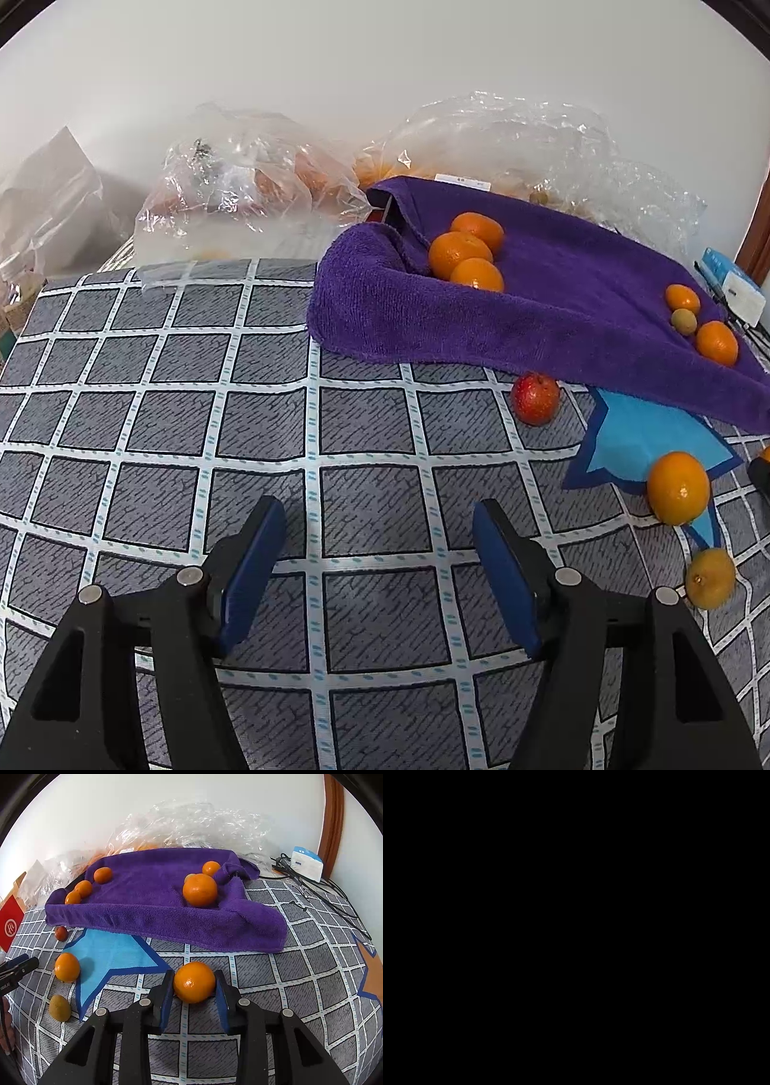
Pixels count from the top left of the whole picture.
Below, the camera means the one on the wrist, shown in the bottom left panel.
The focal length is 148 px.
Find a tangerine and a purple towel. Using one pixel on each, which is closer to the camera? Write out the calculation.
Tangerine: at (194, 981), depth: about 9.7 cm
Purple towel: at (153, 908), depth: about 13.3 cm
Compare the depths: 9.7 < 13.3
Answer: tangerine
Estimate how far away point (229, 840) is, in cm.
31.0
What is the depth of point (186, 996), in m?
0.097
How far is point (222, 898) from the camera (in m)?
0.176
